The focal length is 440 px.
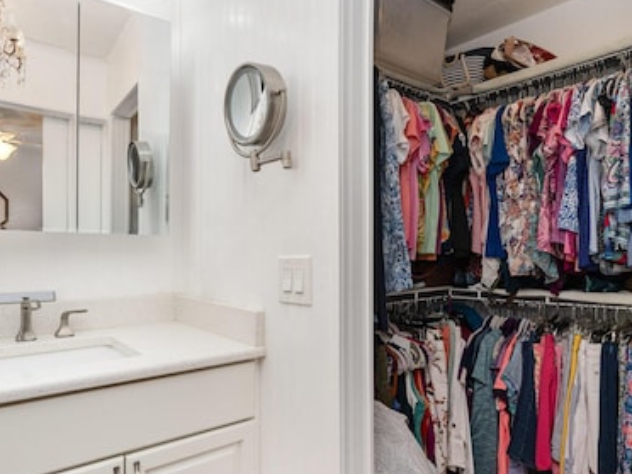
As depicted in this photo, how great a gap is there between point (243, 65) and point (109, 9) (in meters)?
0.71

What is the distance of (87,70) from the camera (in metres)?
1.53

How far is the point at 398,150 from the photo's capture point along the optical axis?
184 centimetres

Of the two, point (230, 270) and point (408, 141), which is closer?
point (230, 270)

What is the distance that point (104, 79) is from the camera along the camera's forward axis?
1.56m

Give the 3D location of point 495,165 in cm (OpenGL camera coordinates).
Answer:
(79, 32, -214)

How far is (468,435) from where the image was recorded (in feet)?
6.75

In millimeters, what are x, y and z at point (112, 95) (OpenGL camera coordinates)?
(-758, 518, -1581)

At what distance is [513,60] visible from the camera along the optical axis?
2.29 m

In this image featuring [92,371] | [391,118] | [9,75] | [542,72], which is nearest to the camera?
[92,371]

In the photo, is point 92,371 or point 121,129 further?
point 121,129

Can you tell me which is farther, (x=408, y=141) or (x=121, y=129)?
(x=408, y=141)

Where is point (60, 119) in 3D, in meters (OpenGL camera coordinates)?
(-0.90, 0.41, -1.47)

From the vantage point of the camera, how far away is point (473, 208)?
2.24 m

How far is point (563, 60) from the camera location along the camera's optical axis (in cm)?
209

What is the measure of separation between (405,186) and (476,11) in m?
1.17

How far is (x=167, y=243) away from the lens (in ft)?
5.69

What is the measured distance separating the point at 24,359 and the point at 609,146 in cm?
218

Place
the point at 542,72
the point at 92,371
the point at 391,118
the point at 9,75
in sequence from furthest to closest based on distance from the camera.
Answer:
the point at 542,72 > the point at 391,118 > the point at 9,75 > the point at 92,371

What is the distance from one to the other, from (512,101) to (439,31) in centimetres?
53

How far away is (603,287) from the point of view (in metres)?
1.98

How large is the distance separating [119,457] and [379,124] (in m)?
1.34

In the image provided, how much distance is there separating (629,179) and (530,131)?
44 cm
